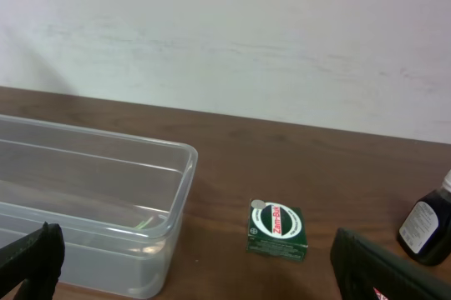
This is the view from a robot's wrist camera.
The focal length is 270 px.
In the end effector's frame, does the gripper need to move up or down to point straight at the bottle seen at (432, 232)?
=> It's down.
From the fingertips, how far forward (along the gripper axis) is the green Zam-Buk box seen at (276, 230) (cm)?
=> 16.0 cm in the pointing direction.
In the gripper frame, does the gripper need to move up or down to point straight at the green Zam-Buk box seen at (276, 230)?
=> Move down.
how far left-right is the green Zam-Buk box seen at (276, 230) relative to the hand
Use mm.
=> Just about 86 mm to the right.
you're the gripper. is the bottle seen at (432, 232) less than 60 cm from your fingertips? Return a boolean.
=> true
